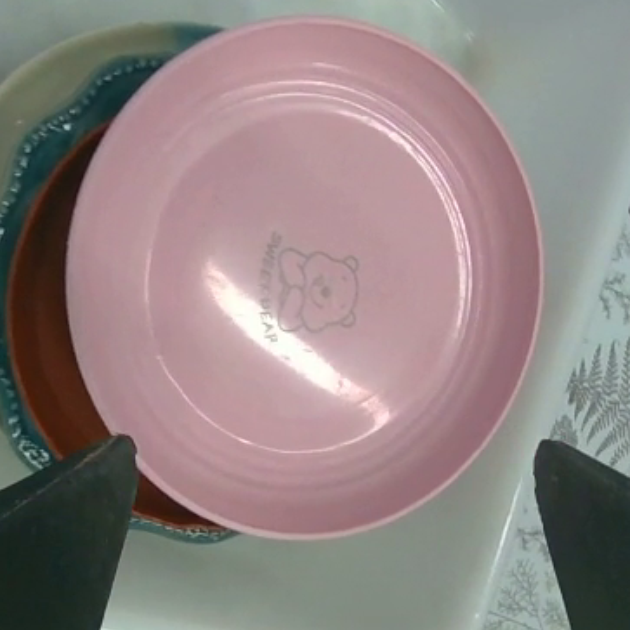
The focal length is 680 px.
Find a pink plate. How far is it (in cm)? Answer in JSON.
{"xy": [306, 269], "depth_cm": 27.3}
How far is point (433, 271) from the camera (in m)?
0.297
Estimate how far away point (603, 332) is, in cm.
52.2
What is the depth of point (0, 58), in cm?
28.9
